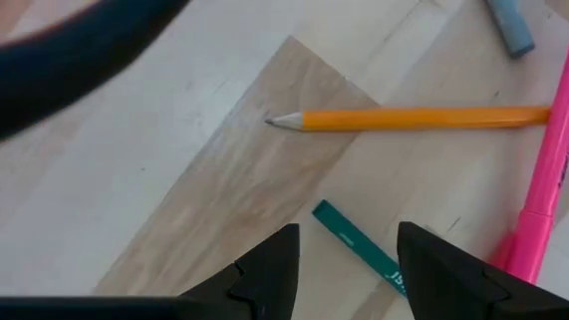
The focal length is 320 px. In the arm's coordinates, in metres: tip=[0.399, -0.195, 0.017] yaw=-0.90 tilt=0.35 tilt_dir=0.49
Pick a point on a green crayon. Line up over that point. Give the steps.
Green crayon: at (359, 250)
Going straight down, the gripper lands at: (344, 231)
Error right in the image ≈ 0.007 m
Error up in the image ≈ -0.008 m
Image right, in the arm's axes = (cos(yaw), sin(yaw)) = (cos(-0.90), sin(-0.90)) = (0.622, -0.783)
Image up, in the arm's axes = (-sin(yaw), cos(yaw)) = (0.783, 0.622)
Move = error right · image right + error up · image up = 0.007 · (0.622, -0.783) + (-0.008) · (0.783, 0.622) = (-0.002, -0.010) m
Target = tip + move = (0.399, -0.195) + (-0.002, -0.010) = (0.397, -0.205) m
Length of the move = √((-0.002)² + (-0.010)²) = 0.010 m
Lined up already (within 0.02 m)? 0.010 < 0.02, so yes
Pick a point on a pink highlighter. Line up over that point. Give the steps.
Pink highlighter: at (553, 150)
Going straight down, the gripper lands at: (344, 231)
Error right in the image ≈ 0.075 m
Error up in the image ≈ 0.031 m
Image right, in the arm's axes = (cos(yaw), sin(yaw)) = (cos(-0.90), sin(-0.90)) = (0.622, -0.783)
Image up, in the arm's axes = (-sin(yaw), cos(yaw)) = (0.783, 0.622)
Move = error right · image right + error up · image up = 0.075 · (0.622, -0.783) + 0.031 · (0.783, 0.622) = (0.071, -0.039) m
Target = tip + move = (0.399, -0.195) + (0.071, -0.039) = (0.470, -0.234) m
Length of the move = √(0.071² + (-0.039)²) = 0.081 m
Lined up already (within 0.02 m)? 0.081 ≥ 0.02, so no
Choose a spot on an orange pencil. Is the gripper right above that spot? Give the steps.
Orange pencil: at (438, 119)
Going straight down, the gripper lands at: (344, 231)
Error right in the image ≈ 0.037 m
Error up in the image ≈ 0.043 m
Image right, in the arm's axes = (cos(yaw), sin(yaw)) = (cos(-0.90), sin(-0.90)) = (0.622, -0.783)
Image up, in the arm's axes = (-sin(yaw), cos(yaw)) = (0.783, 0.622)
Move = error right · image right + error up · image up = 0.037 · (0.622, -0.783) + 0.043 · (0.783, 0.622) = (0.057, -0.002) m
Target = tip + move = (0.399, -0.195) + (0.057, -0.002) = (0.456, -0.197) m
Length of the move = √(0.057² + (-0.002)²) = 0.057 m
Lined up (within 0.02 m)? 0.057 ≥ 0.02, so no
